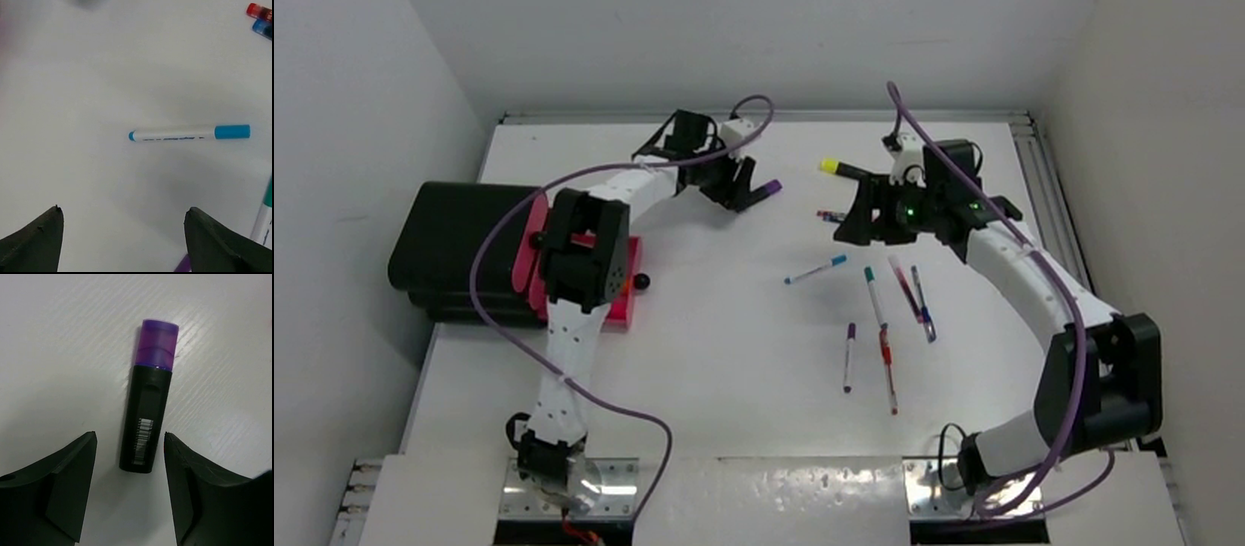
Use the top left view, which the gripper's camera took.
<question>After going 2.7 in forward, am I still short of the blue-capped pen located at (188,133)? True or false?</question>
<answer>True</answer>
<question>Which direction, left or right, aligns the end effector with the teal-capped pen located at (269,204)?</question>
<answer>Right, I think.</answer>
<question>Give the lateral move that would center the gripper on the blue-capped pen located at (188,133).</question>
<answer>Close to 2.5 in to the right.</answer>
<question>Given the gripper's current pointing direction, how far ahead of the fingertips is the teal-capped pen located at (269,204)?</question>
<answer>Roughly 2.6 in ahead of the tips.</answer>
